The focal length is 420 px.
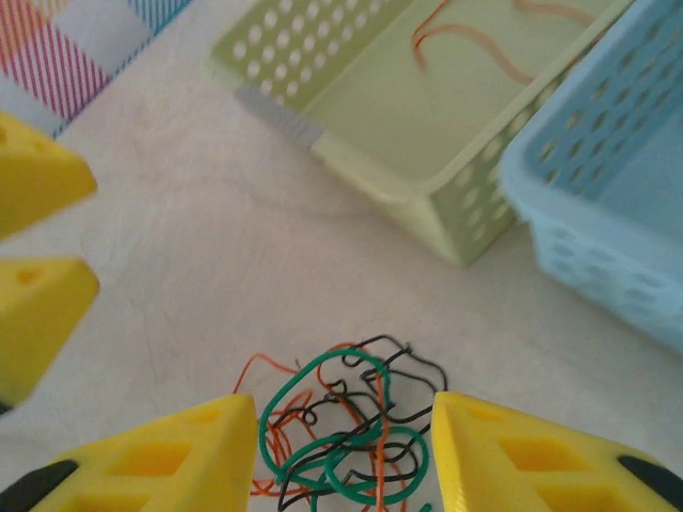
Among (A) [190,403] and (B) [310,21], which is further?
(B) [310,21]

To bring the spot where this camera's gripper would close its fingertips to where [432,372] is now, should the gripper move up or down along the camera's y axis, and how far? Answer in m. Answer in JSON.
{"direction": "down", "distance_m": 0.020}

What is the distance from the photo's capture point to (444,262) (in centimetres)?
22.2

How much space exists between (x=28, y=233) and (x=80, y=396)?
242 millimetres

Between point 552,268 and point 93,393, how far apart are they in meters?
0.30

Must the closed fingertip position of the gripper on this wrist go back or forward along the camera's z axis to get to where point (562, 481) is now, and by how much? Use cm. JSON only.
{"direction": "back", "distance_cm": 3.5}

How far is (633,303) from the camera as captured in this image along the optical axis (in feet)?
0.49

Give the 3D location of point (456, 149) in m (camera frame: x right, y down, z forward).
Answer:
(0.071, -0.064, 0.249)

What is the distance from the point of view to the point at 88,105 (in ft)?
1.92

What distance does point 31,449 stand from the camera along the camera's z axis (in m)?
0.29

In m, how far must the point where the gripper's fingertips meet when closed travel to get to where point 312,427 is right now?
0.13

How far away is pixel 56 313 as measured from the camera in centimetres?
10.9

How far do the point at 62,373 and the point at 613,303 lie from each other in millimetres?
359

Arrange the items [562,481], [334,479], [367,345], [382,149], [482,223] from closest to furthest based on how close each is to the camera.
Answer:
[562,481] → [334,479] → [482,223] → [367,345] → [382,149]

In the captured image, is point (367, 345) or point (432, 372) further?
point (367, 345)

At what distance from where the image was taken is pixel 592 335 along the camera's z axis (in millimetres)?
177

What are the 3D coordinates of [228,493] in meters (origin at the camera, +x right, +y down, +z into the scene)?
(-0.019, 0.042, 0.073)

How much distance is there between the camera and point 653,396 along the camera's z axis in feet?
0.52

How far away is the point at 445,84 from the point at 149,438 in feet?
0.89

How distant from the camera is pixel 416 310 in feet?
0.71

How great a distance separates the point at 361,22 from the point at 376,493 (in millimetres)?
311

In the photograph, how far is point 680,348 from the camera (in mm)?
154

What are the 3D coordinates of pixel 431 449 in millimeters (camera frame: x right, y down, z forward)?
(42, 85, 185)

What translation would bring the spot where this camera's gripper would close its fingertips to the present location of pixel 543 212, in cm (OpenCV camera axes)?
(6.0, -4.8, 3.0)

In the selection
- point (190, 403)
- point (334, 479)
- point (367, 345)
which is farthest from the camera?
point (190, 403)

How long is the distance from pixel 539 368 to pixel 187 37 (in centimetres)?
51.4
